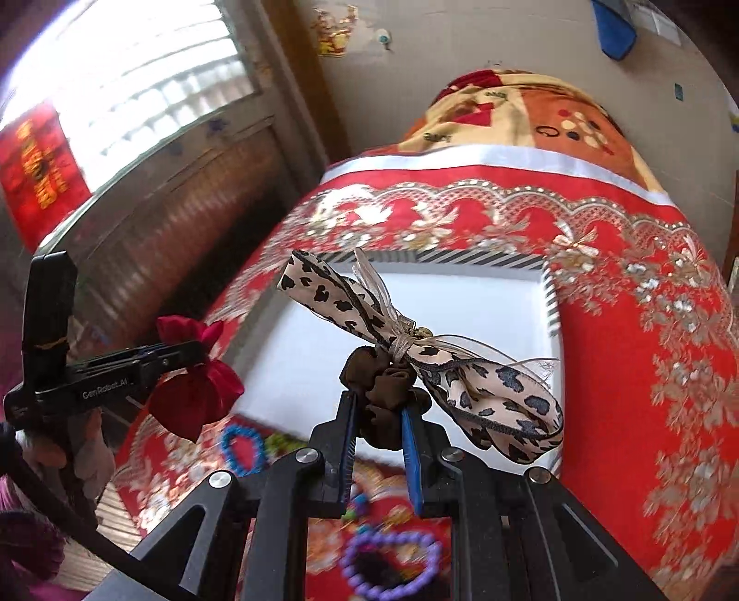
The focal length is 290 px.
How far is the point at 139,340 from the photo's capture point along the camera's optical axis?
0.414 metres

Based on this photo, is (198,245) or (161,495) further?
(198,245)

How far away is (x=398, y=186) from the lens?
0.444 m

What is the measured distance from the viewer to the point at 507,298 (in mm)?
277

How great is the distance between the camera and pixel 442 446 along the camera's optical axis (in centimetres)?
8.3

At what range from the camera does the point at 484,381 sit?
97 millimetres

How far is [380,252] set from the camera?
0.330 meters

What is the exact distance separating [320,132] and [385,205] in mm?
486

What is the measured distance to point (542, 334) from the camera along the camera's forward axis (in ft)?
0.784

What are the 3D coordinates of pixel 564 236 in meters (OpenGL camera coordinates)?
(0.264, 0.126, -0.312)

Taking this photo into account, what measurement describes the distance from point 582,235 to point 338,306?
380 mm

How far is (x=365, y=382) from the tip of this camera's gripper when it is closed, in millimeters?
22

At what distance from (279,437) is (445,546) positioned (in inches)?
6.82

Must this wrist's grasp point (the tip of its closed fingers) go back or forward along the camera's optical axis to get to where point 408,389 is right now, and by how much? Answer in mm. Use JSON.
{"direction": "back", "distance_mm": 20}

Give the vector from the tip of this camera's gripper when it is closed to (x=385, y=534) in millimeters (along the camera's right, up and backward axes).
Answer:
(9, -116, -42)

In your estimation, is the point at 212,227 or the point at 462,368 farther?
the point at 212,227

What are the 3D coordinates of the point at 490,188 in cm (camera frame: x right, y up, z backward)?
(17.9, 21.1, -36.7)

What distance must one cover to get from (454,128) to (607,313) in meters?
0.423

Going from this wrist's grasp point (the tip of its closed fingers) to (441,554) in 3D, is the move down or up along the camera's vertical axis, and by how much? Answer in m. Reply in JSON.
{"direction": "down", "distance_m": 0.122}

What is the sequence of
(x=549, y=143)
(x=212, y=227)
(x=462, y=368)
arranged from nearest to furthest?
(x=462, y=368) < (x=549, y=143) < (x=212, y=227)

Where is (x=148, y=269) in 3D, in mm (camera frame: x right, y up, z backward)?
(-425, 112, -410)

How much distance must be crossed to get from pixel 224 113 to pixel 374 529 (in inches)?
30.05

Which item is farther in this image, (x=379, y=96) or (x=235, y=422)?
(x=379, y=96)

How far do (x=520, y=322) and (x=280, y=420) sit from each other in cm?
25.6

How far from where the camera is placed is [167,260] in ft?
1.461

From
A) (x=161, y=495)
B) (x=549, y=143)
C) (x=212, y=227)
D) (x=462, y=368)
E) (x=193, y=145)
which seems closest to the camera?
(x=462, y=368)

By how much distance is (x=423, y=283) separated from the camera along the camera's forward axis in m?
0.323
